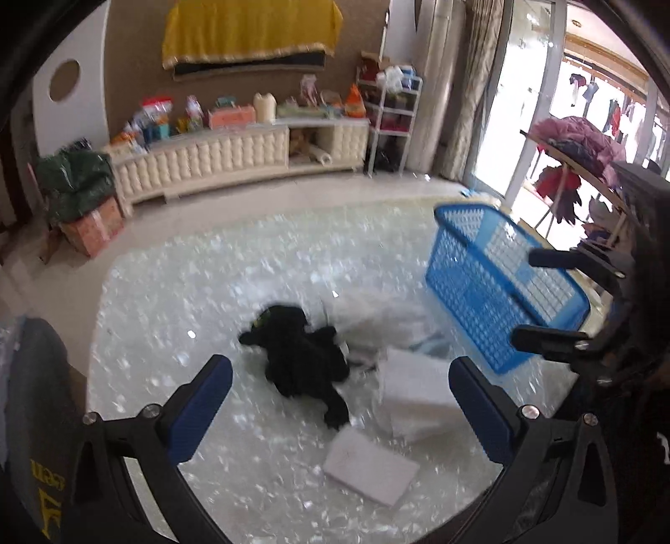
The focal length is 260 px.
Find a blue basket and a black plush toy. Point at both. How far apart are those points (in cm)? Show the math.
Blue basket: at (494, 301), depth ~ 27.3 cm
Black plush toy: at (302, 356), depth ~ 25.1 cm
Gap in the image plane ~ 23.4 cm
Depth gap = 27.3 - 25.1 = 2.2 cm
Total distance = sqrt(gap in the image plane**2 + depth gap**2) = sqrt(23.4**2 + 2.2**2) = 23.5 cm
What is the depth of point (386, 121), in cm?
164.4
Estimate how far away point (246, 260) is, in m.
0.407
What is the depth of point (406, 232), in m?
0.525
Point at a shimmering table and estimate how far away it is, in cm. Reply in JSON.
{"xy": [210, 293], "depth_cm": 35.0}
